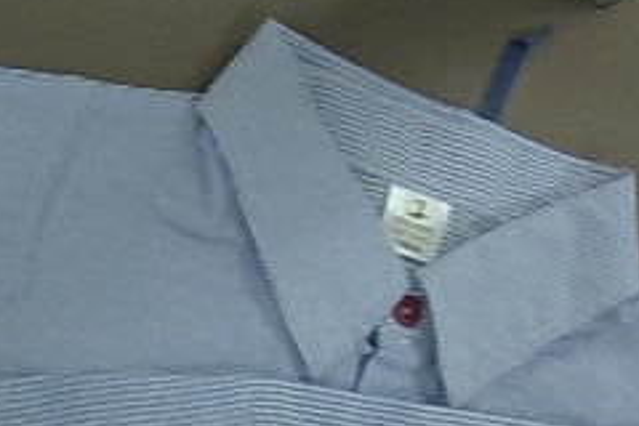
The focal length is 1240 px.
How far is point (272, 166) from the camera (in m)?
0.44
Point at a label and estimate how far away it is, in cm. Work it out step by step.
Position in the image: (411, 214)
Endpoints: (401, 258), (422, 194)
Size in the image = √((422 - 401)² + (258 - 194)²) = 67 px
Real size ≈ 2.5 cm
Depth = focal length × real size / size in the image = 1240 × 2.5 / 67 = 46.3 cm
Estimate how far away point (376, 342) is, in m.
0.46
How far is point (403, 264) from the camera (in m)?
0.46
